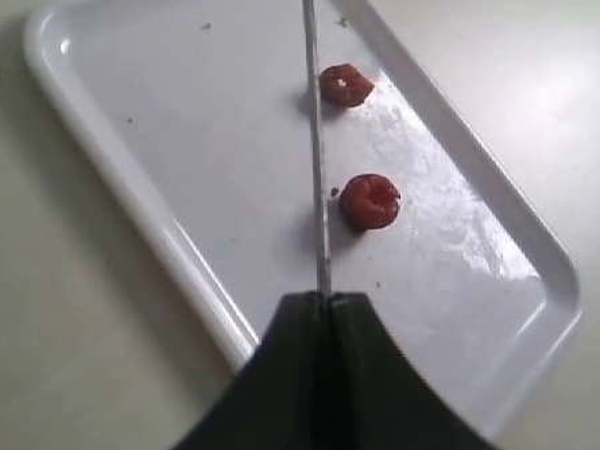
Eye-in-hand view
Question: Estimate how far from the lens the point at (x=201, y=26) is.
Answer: Estimated at 31.7 centimetres.

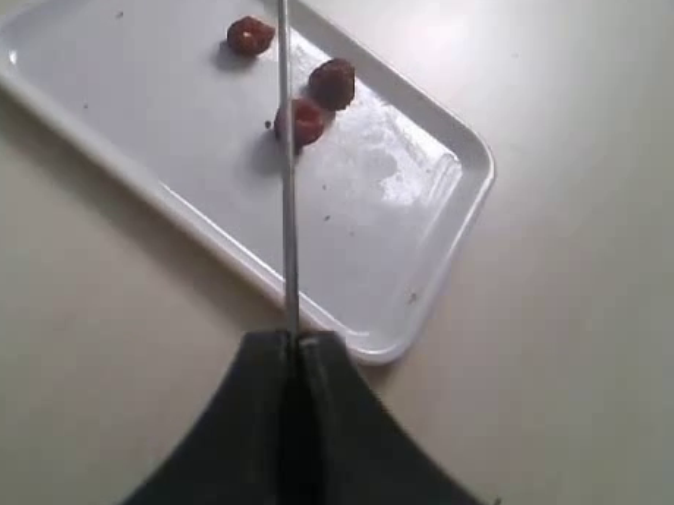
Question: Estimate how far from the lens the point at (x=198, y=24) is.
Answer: Estimated at 40.7 centimetres.

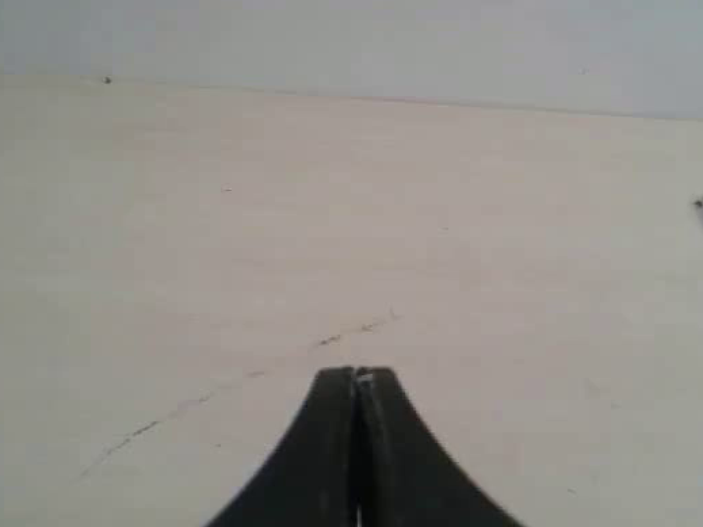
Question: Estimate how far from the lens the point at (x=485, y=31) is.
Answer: Estimated at 63.1 centimetres.

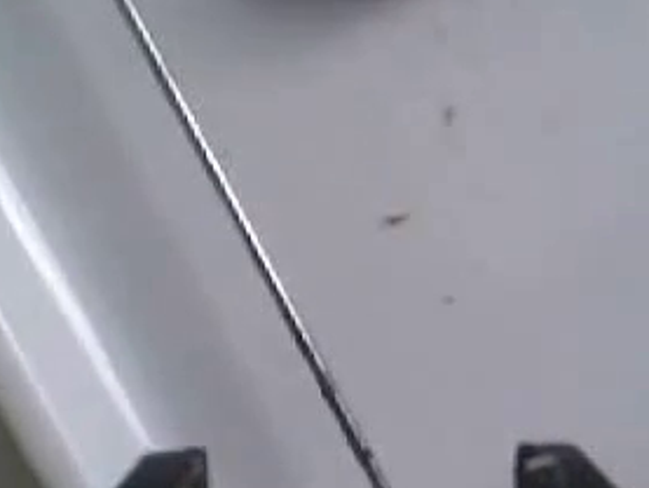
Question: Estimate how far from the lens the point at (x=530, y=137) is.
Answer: Estimated at 18.5 centimetres.

